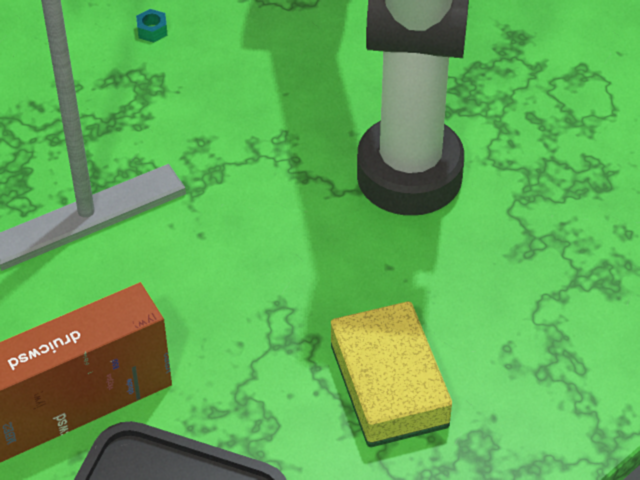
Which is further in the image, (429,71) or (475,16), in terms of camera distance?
(475,16)

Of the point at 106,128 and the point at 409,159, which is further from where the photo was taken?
the point at 106,128

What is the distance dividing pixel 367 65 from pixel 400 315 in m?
0.297

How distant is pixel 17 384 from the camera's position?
1158 millimetres

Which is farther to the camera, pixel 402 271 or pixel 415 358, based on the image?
pixel 402 271

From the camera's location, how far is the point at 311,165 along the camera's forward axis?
1394mm

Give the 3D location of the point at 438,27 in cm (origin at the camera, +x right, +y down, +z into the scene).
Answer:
(8.4, -15.1, 121.2)

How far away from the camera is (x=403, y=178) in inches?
52.67

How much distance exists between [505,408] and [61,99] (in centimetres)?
39.5

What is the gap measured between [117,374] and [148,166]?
24.1cm

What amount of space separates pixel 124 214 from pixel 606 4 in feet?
1.579

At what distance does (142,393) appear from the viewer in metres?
1.242

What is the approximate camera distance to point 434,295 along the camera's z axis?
1.308 m

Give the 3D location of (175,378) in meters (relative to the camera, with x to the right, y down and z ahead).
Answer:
(-0.107, 0.102, 1.259)

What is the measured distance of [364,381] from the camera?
3.993 feet

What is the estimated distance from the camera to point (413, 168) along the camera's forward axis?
1338mm

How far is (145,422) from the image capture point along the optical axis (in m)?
1.235

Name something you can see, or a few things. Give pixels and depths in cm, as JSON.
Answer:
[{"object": "sponge", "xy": [390, 374], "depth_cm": 122.1}]
